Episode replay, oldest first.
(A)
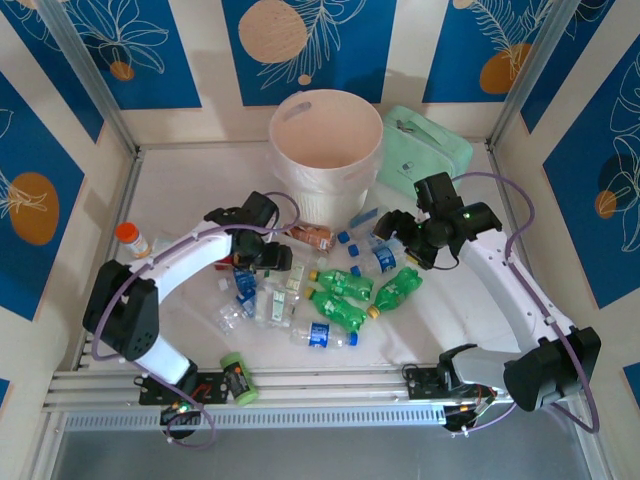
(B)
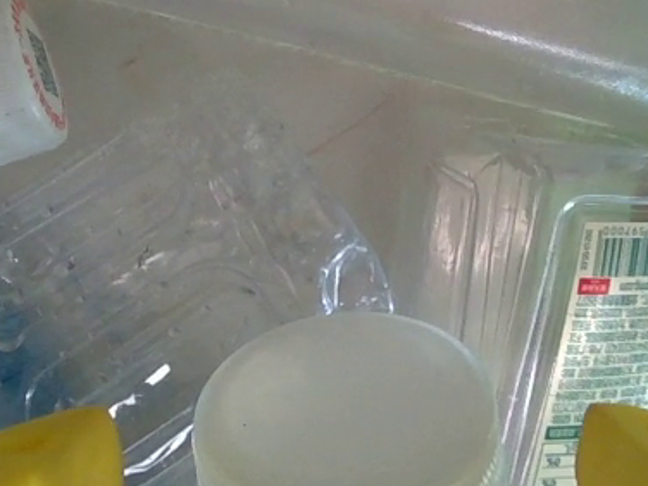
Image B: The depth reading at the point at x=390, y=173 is 16.7 cm.
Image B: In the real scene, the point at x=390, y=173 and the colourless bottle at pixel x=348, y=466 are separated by 9.5 cm, point to point.
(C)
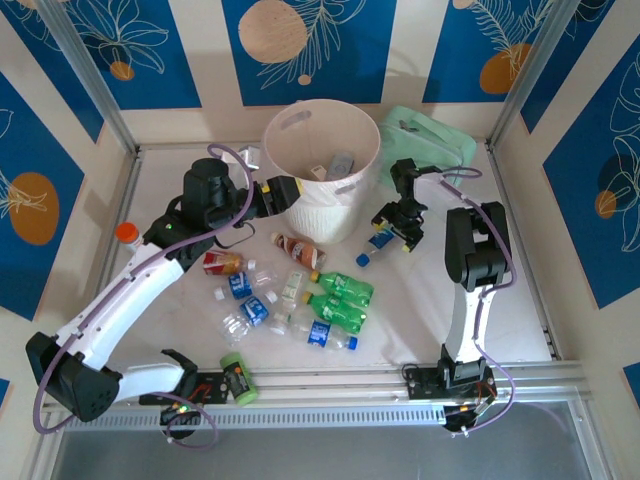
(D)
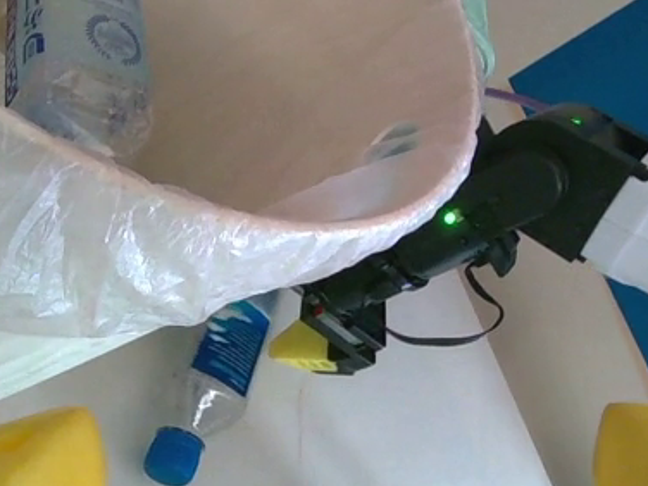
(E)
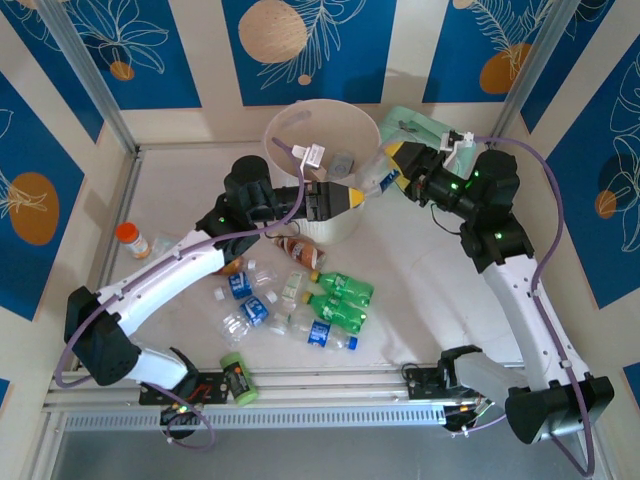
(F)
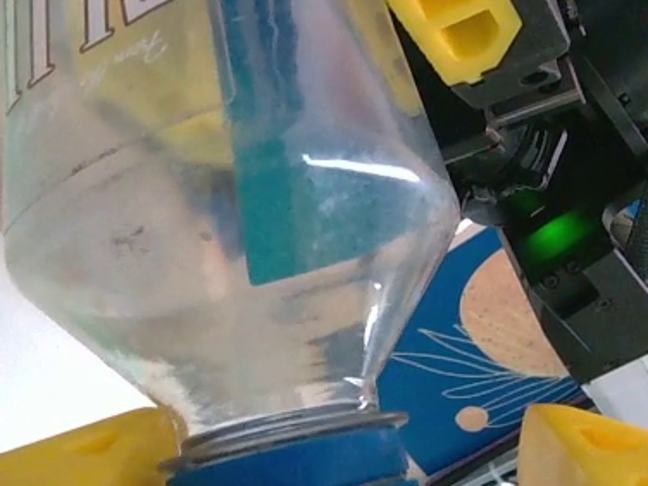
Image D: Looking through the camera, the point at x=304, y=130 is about 32.1 cm away.
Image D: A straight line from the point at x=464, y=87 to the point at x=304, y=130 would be 9.3 cm long.
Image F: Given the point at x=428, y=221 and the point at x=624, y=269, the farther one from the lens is the point at x=624, y=269.
